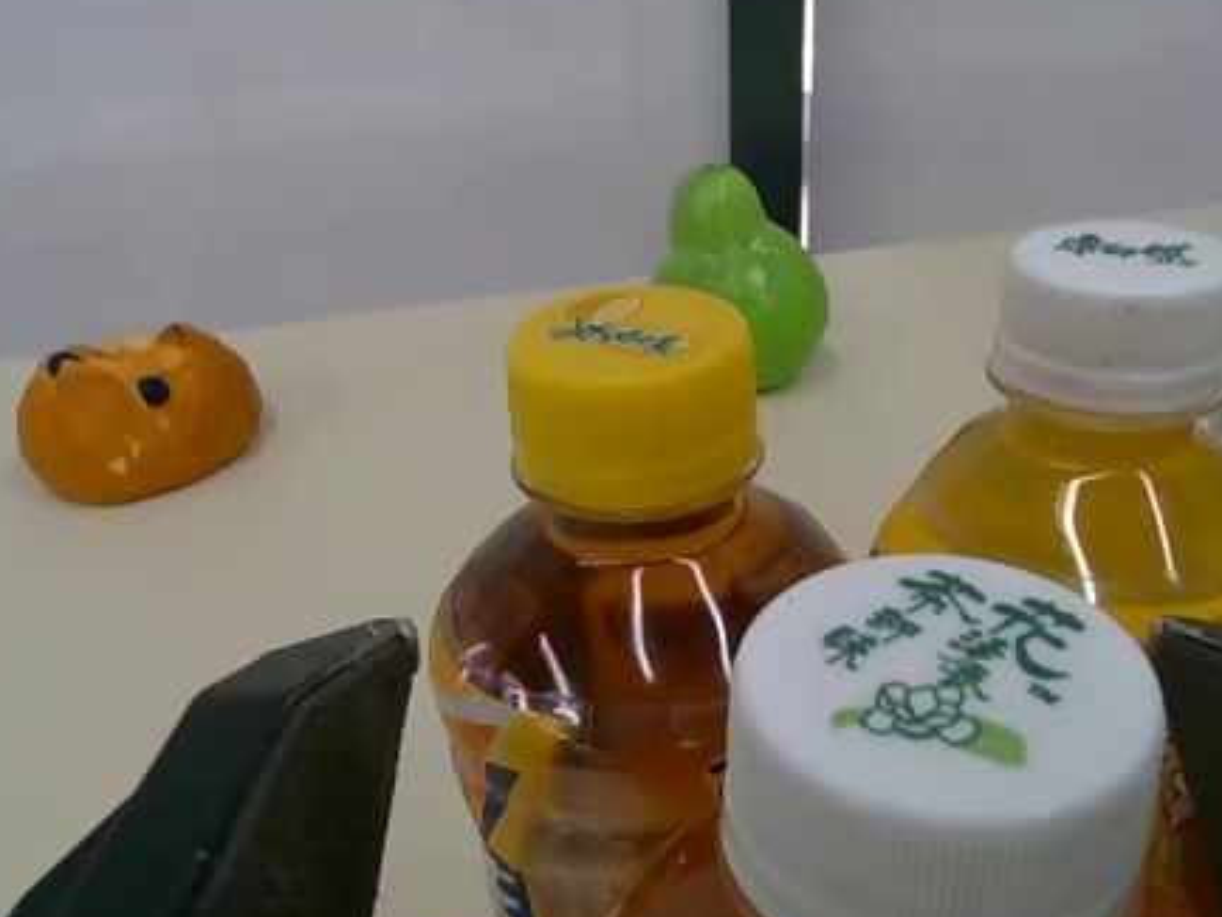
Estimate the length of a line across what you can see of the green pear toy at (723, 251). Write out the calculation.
Actual span ≈ 8.2 cm
Endpoints: (672, 197), (814, 347)
Span in the image = sqrt((814 - 672)^2 + (347 - 197)^2) = 207 px
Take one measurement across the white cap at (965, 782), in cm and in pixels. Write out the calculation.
Actual span ≈ 2.7 cm
Endpoints: (728, 756), (1154, 803)
Span in the image = sqrt((1154 - 728)^2 + (803 - 756)^2) = 429 px
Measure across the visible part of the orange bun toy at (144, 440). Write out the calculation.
Actual span ≈ 6.0 cm
Endpoints: (124, 340), (155, 495)
Span in the image = sqrt((155 - 124)^2 + (495 - 340)^2) = 158 px
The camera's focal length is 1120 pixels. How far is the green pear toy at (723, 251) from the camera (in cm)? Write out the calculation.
Depth = focal length * actual span / span in the image = 1120 * 8.2 / 207 = 44.4 cm
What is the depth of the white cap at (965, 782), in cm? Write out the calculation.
Depth = focal length * actual span / span in the image = 1120 * 2.7 / 429 = 7.0 cm
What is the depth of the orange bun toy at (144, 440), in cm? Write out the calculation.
Depth = focal length * actual span / span in the image = 1120 * 6.0 / 158 = 42.5 cm
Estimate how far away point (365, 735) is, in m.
0.09
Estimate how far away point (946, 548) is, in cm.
15.2
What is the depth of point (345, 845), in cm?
8.0
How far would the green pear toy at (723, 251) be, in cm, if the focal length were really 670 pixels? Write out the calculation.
Depth = focal length * actual span / span in the image = 670 * 8.2 / 207 = 26.5 cm
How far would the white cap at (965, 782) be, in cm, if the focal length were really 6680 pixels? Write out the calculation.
Depth = focal length * actual span / span in the image = 6680 * 2.7 / 429 = 42.0 cm
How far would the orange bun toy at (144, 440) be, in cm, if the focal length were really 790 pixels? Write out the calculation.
Depth = focal length * actual span / span in the image = 790 * 6.0 / 158 = 30.0 cm
